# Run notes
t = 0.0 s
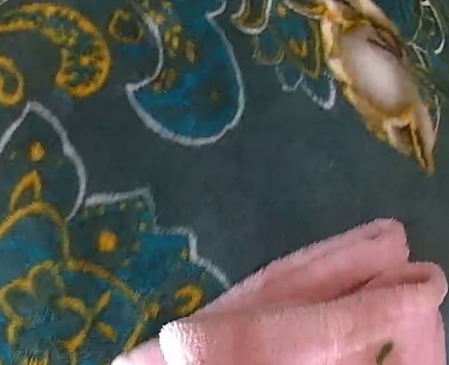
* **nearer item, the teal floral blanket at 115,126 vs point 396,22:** The teal floral blanket at 115,126
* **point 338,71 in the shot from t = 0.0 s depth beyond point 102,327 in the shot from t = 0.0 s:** 6.6 centimeters
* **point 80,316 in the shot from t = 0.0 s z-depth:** 14.0 centimeters
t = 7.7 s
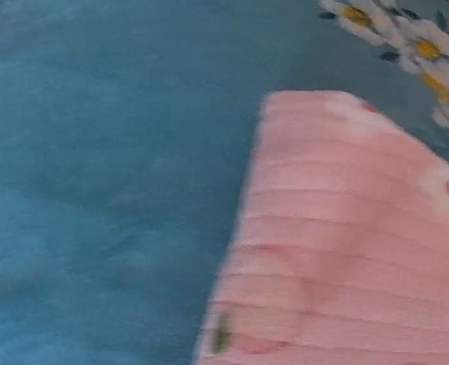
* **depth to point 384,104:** 25.0 centimeters
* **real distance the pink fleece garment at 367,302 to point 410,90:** 15.3 centimeters
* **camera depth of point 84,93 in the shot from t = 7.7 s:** 21.9 centimeters
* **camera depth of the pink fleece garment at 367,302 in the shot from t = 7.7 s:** 19.9 centimeters
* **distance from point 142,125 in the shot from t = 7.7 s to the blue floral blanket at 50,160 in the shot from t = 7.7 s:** 5.4 centimeters
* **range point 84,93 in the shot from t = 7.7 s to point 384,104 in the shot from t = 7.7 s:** 18.8 centimeters
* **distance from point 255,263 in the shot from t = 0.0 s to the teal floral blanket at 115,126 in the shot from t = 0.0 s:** 8.3 centimeters
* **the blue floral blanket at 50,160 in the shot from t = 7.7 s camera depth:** 20.6 centimeters
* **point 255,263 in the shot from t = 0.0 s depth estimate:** 17.2 centimeters
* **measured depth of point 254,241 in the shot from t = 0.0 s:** 17.4 centimeters
